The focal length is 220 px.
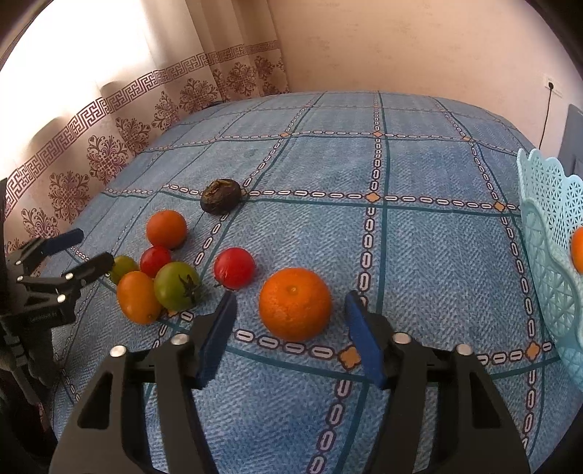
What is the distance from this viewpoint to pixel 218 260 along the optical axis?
0.14 metres

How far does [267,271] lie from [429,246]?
11.6 centimetres

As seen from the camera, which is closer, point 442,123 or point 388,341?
point 388,341

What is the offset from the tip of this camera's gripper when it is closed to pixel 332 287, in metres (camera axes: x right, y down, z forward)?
(0.026, -0.007, 0.005)

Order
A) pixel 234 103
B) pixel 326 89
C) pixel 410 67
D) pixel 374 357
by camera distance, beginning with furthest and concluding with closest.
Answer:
pixel 326 89
pixel 410 67
pixel 234 103
pixel 374 357

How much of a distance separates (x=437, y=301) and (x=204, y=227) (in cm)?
19.4

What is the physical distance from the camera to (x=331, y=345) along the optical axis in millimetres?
110

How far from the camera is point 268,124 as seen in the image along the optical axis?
32.7cm

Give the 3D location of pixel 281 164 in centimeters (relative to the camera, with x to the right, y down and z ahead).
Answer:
(-0.8, -8.2, 23.8)

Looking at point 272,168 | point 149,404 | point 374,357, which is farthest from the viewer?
point 272,168

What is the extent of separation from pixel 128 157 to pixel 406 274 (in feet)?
1.86

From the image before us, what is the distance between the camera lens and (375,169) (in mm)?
197

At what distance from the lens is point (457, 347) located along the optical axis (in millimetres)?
61

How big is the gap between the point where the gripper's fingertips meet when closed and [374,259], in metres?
0.06

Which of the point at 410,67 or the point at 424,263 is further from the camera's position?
the point at 410,67

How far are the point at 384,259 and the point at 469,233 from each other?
0.08 m

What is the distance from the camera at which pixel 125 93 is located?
368 mm

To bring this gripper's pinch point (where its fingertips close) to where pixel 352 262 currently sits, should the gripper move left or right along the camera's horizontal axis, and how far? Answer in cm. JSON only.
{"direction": "right", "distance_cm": 4.0}

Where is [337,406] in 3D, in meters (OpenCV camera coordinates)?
(0.024, 0.084, 0.087)

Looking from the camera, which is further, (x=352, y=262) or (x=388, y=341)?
(x=352, y=262)

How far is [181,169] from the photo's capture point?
0.28 m

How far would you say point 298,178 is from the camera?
216 mm

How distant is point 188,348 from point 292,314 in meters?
0.05

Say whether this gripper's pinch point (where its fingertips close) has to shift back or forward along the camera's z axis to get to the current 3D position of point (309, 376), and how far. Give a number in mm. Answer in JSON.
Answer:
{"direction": "back", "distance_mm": 28}

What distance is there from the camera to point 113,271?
0.15m

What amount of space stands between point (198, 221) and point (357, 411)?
201 millimetres

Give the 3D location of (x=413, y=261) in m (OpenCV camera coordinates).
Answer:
(0.082, 0.015, 0.131)
